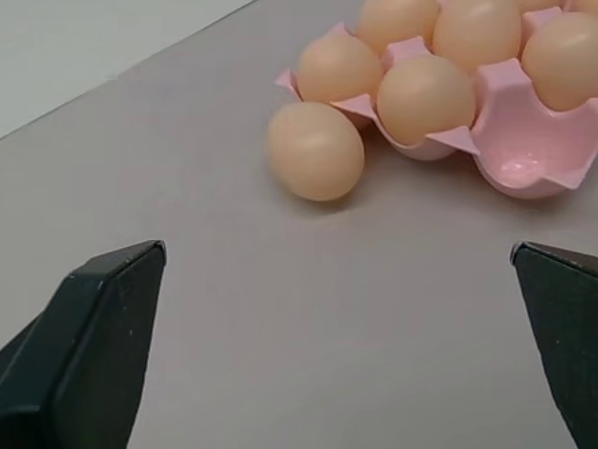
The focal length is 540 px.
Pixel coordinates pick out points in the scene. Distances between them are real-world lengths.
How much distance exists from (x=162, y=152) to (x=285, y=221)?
0.082m

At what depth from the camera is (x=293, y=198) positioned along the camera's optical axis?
0.231m

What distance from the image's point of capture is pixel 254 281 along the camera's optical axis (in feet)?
0.664

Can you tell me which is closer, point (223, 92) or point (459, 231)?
point (459, 231)

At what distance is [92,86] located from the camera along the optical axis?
1.043 feet

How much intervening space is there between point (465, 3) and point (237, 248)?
14.5 centimetres

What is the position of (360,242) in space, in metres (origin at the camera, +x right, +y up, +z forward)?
(0.024, -0.007, 0.210)

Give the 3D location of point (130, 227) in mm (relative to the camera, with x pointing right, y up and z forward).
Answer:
(-73, -1, 230)

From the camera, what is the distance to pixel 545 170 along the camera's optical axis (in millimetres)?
212

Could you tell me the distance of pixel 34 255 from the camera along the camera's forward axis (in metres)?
0.226

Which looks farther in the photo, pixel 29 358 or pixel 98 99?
pixel 98 99

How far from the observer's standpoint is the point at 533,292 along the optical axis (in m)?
0.098

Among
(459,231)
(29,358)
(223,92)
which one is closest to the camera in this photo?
(29,358)

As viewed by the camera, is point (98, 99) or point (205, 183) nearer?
point (205, 183)

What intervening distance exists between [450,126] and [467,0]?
2.61 inches

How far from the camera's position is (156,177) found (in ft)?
0.823

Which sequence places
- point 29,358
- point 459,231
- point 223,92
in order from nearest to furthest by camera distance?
1. point 29,358
2. point 459,231
3. point 223,92

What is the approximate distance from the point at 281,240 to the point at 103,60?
20.4 cm

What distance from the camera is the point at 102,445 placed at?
0.069 m

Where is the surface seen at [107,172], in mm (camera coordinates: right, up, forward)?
(-93, 25, 258)

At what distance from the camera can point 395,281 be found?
194 mm

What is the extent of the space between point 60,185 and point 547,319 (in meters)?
0.231

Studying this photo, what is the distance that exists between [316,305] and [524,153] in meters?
0.107
